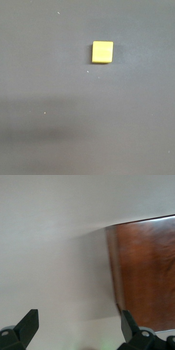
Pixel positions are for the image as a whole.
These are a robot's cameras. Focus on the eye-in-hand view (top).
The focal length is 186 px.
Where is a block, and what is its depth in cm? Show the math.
Pixel: (102, 51)
Edges: (102, 63), (102, 41)
Apparent span = 63 - 41 = 22 px
Actual span ~ 5.3 cm
Depth = focal length * actual span / apparent span = 186 * 5.3 / 22 = 44.8 cm
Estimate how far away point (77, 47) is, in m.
0.51
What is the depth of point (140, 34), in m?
0.49
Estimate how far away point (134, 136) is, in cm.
54.8
